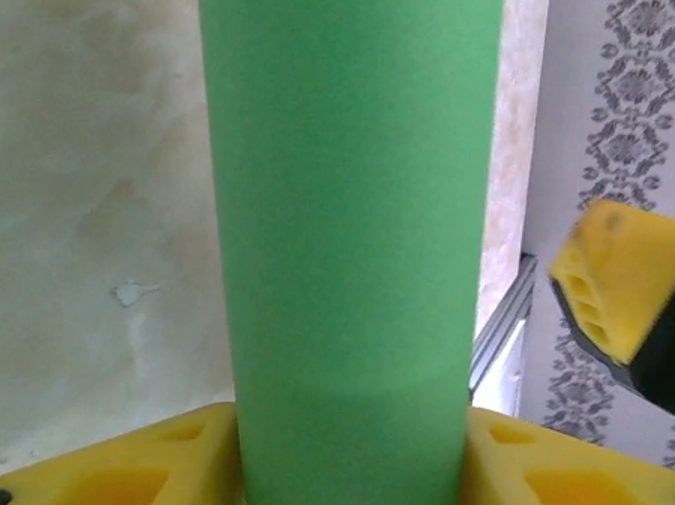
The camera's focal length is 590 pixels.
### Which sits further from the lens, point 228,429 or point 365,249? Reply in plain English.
Probably point 228,429.

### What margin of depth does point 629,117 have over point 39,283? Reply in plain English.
Around 15.4 in deeper.

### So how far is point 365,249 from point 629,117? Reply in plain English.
Close to 21.8 in.

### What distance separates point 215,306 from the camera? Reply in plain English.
It's roughly 7.6 in from the lens.

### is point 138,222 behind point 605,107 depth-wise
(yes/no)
No.

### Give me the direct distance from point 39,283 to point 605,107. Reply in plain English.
About 20.7 in, straight-line.

